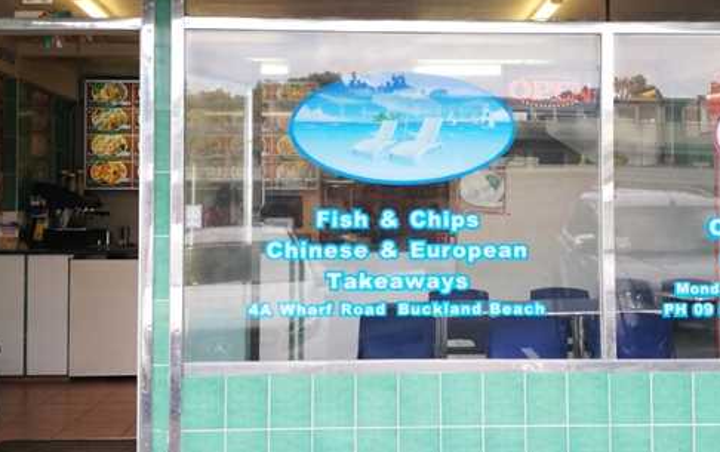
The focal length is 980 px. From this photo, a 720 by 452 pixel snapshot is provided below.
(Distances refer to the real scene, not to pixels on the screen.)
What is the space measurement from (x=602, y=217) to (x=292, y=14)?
6.20 ft

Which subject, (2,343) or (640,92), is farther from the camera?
(2,343)

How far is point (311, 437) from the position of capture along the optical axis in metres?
4.96

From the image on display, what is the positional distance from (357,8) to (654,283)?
2.09 m

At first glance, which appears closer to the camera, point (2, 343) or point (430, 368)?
point (430, 368)

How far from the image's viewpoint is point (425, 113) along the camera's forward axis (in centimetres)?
506

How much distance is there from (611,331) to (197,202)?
2.19 meters

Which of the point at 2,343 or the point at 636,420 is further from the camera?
the point at 2,343

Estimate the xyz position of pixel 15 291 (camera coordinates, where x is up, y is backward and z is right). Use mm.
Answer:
(-514, -8079, -2743)

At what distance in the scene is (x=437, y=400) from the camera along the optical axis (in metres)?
4.95

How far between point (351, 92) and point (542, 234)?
123cm

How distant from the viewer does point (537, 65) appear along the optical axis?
5.00m

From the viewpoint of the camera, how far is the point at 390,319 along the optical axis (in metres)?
5.08

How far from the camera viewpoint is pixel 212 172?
502 cm

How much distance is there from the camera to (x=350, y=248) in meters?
5.06

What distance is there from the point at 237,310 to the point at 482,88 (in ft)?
5.53

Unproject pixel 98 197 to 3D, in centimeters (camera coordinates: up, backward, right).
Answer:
(30, -1058, -275)

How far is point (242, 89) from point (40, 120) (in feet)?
17.6

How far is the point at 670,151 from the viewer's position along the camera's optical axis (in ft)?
16.4

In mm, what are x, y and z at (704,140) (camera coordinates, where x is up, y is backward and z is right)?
(448, -5039, 1800)

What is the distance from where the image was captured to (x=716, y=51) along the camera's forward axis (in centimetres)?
501
